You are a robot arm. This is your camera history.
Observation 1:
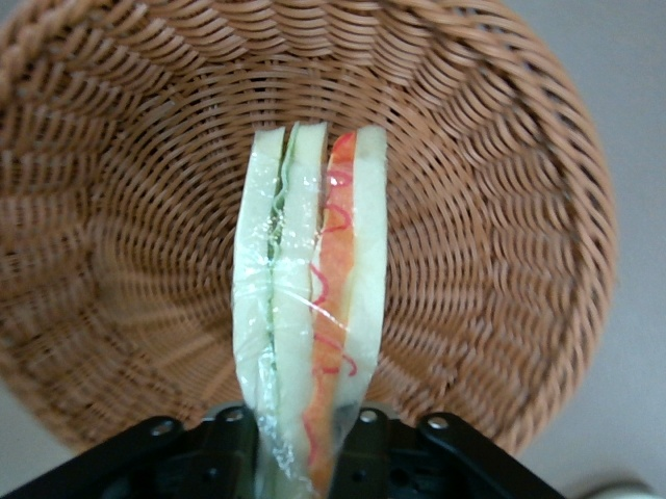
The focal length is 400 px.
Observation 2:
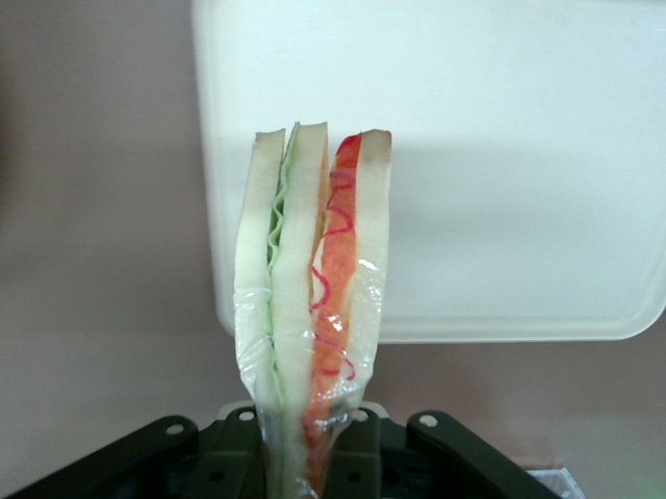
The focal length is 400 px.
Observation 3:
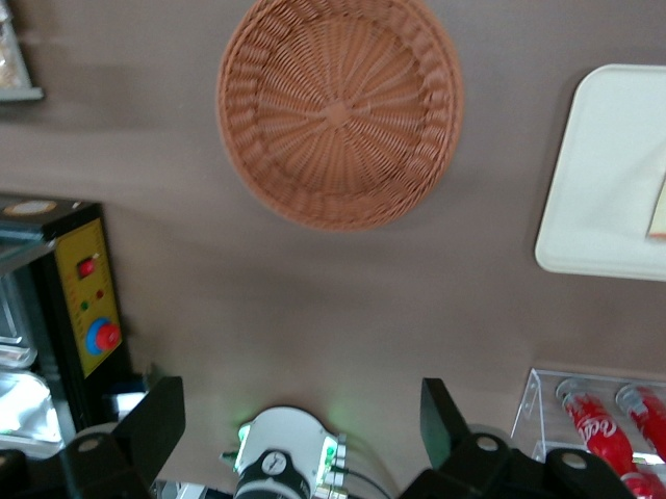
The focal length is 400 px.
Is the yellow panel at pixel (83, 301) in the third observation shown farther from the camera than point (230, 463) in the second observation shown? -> Yes.
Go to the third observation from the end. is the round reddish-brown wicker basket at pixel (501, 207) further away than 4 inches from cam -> Yes.
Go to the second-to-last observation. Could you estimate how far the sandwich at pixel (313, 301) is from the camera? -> 4.3 inches.
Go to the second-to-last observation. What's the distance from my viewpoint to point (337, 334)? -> 4.2 inches.
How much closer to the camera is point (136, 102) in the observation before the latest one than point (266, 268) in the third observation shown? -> 14.7 inches.
